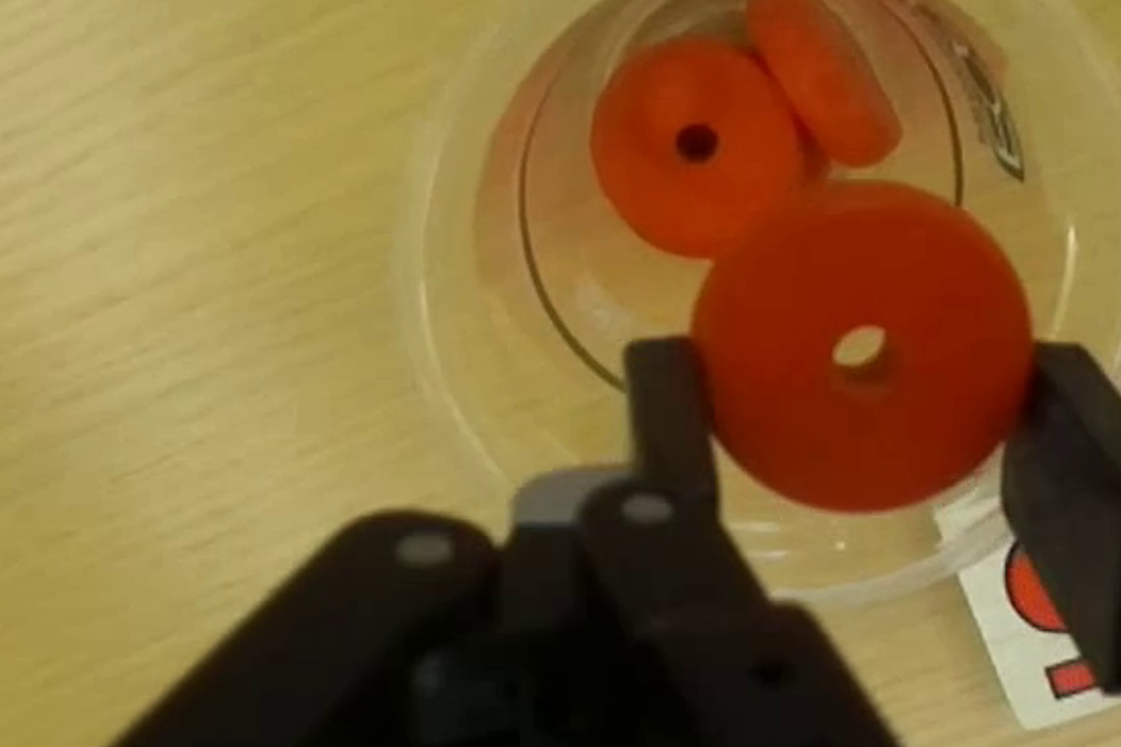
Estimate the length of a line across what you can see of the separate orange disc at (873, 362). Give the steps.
Actual size ≈ 3.6 cm
Opposite edges: (768, 222), (961, 480)
Apparent size = √((961 − 768)² + (480 − 222)²) = 322 px
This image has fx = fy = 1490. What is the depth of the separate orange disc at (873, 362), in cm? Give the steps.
Depth = focal length × actual size ÷ apparent size = 1490 × 3.6 ÷ 322 = 16.7 cm
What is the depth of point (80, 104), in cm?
29.4
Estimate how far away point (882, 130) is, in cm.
26.2
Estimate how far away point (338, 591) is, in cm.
11.3
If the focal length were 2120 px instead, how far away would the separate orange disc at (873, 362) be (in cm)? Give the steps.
Depth = focal length × actual size ÷ apparent size = 2120 × 3.6 ÷ 322 = 23.7 cm
